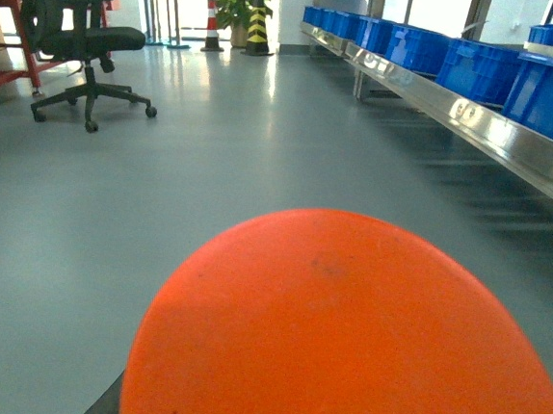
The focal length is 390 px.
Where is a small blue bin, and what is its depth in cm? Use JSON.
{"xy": [528, 105], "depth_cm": 95.9}
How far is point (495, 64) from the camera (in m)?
1.13
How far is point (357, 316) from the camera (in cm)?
7.5
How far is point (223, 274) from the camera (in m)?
0.08
